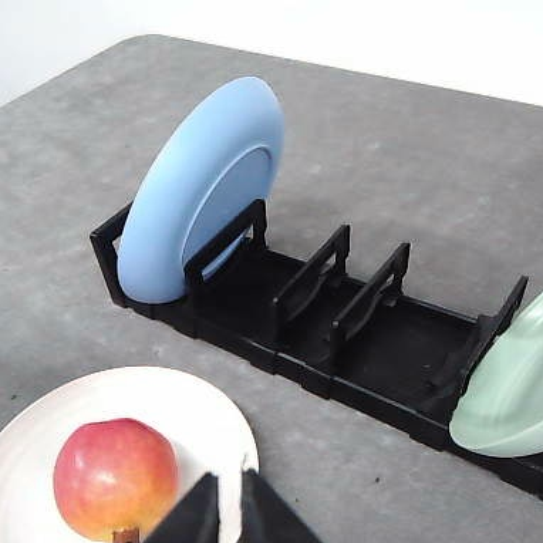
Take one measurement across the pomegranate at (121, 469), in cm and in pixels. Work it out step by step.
True size ≈ 7.7 cm
Opposite edges: (69, 525), (158, 432)
Apparent size = √((158 - 69)² + (525 - 432)²) = 129 px
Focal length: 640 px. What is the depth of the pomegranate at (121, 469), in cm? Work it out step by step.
Distance = focal length × true size / apparent size = 640 × 7.7 / 129 = 38.2 cm
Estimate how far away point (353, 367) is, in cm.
49.4
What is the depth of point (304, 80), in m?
0.865
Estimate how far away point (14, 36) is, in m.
1.320
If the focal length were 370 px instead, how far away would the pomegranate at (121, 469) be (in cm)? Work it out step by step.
Distance = focal length × true size / apparent size = 370 × 7.7 / 129 = 22.1 cm
